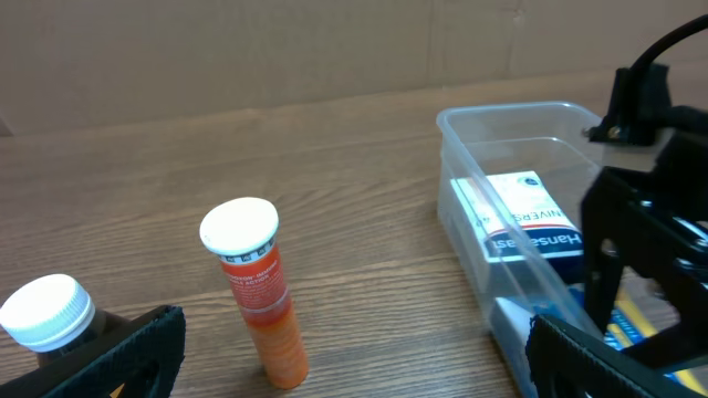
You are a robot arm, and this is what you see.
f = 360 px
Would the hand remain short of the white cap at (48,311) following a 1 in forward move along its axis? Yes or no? Yes
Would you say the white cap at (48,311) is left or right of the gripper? Left, no doubt.
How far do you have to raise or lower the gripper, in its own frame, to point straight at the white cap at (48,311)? Move 1.6 in down.
